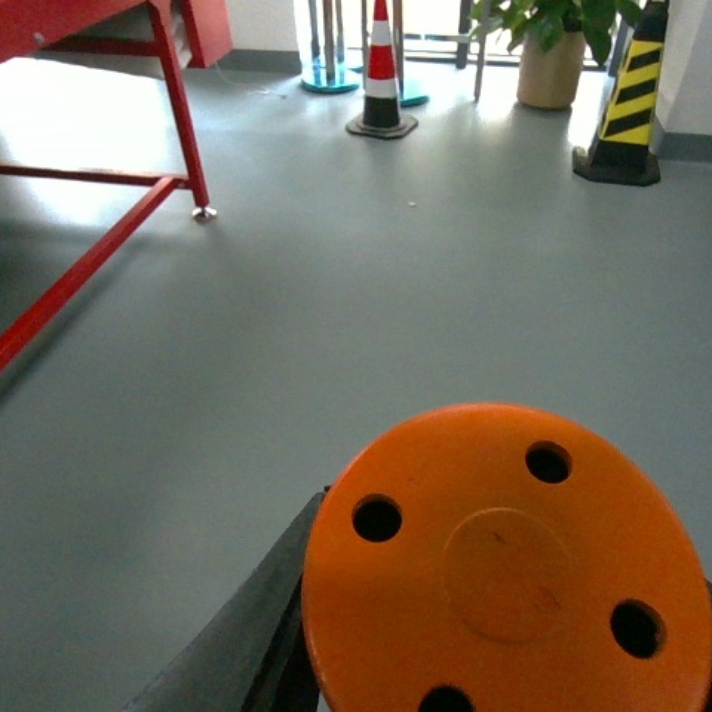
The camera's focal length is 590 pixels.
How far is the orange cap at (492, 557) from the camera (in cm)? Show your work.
True span ≈ 4.4 cm
Opposite edges: (304, 557), (699, 557)
Span in the image = 699 - 304 = 395 px
Depth = focal length * true span / span in the image = 590 * 4.4 / 395 = 6.6 cm
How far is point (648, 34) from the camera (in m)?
2.14
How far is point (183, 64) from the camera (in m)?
1.94
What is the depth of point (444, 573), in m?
0.07
